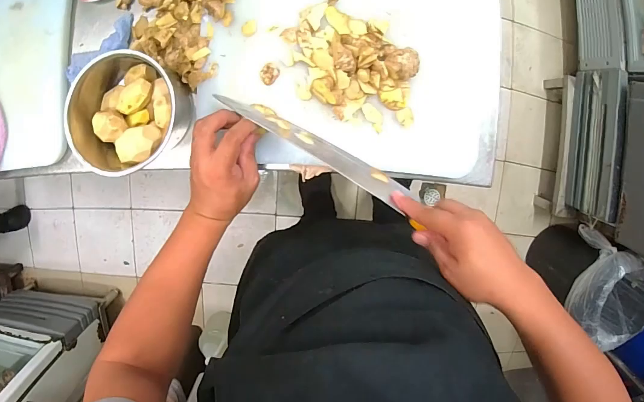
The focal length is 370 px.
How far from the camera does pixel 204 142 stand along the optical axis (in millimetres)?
413

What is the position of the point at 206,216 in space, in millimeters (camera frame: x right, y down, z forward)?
(-149, 18, 465)

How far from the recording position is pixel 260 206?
1.395 meters

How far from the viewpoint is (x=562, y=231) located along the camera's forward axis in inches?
52.41

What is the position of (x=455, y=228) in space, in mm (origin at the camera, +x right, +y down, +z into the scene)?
(141, 25, 374)

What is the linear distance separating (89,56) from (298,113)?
34.0cm

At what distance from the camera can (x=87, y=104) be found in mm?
435

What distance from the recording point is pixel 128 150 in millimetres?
430

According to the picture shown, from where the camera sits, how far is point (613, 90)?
3.084ft

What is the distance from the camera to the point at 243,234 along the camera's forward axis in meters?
1.403

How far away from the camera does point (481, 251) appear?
35.7cm

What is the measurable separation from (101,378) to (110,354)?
0.032 m

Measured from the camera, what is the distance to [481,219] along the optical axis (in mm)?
380

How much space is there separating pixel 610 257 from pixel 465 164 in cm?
92.8

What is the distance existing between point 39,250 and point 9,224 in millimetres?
202

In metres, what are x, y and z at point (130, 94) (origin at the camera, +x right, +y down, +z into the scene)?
(-0.246, -0.150, 0.431)
